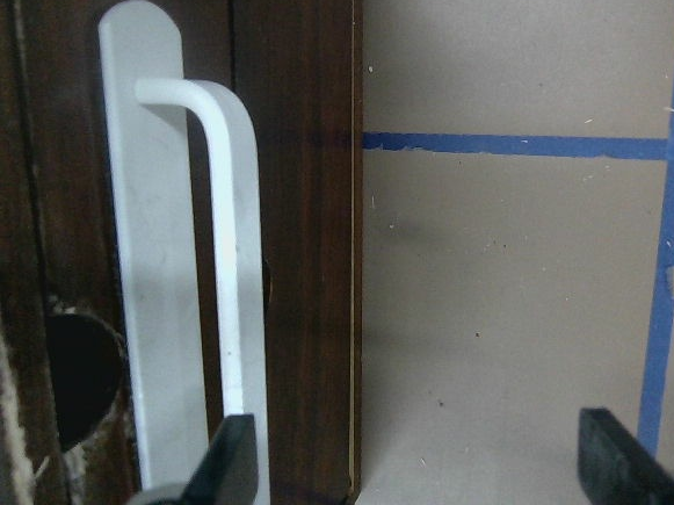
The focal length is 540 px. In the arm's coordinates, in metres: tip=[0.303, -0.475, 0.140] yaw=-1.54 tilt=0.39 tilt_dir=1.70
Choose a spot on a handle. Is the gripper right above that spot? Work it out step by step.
Handle: at (147, 92)
Going straight down, the gripper lands at: (499, 298)
Gap right in the image ≈ -0.066 m
Gap up in the image ≈ 0.097 m
Image right, in the arm's axes = (cos(yaw), sin(yaw)) = (cos(-1.54), sin(-1.54)) = (0.031, -1.000)
Image up, in the arm's axes = (-sin(yaw), cos(yaw)) = (1.000, 0.031)
Move = gap right × image right + gap up × image up = -0.066 × (0.031, -1.000) + 0.097 × (1.000, 0.031) = (0.095, 0.069) m
Target = tip + move = (0.303, -0.475) + (0.095, 0.069) = (0.398, -0.406) m
Distance to move = √(0.095² + 0.069²) = 0.117 m
Lined up (within 0.02 m)? 0.117 ≥ 0.02, so no
